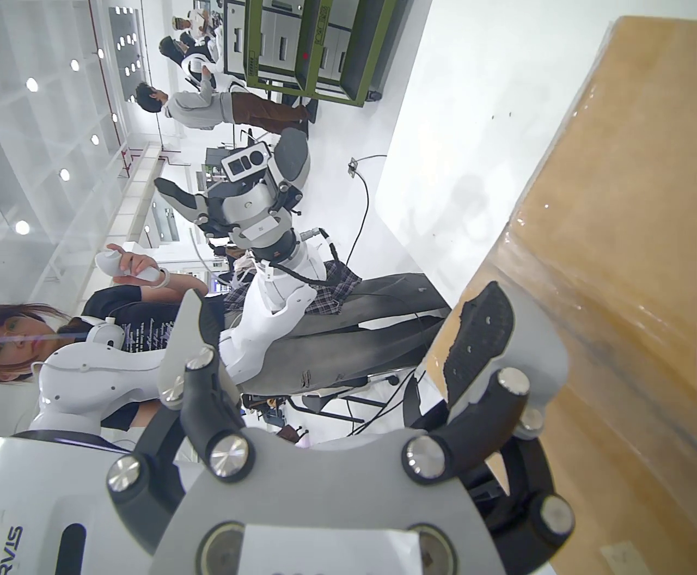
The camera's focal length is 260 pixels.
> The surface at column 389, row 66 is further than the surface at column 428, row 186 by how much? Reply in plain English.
Seen from the camera, the surface at column 389, row 66 lies further off than the surface at column 428, row 186 by about 1.06 meters.
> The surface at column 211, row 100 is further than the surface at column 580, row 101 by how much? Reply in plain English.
Seen from the camera, the surface at column 211, row 100 lies further off than the surface at column 580, row 101 by about 2.13 meters.
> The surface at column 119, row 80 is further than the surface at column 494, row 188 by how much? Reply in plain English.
Seen from the camera, the surface at column 119, row 80 lies further off than the surface at column 494, row 188 by about 4.24 meters.
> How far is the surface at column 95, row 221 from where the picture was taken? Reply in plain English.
In camera coordinates, the surface at column 95, row 221 has a depth of 4.49 meters.
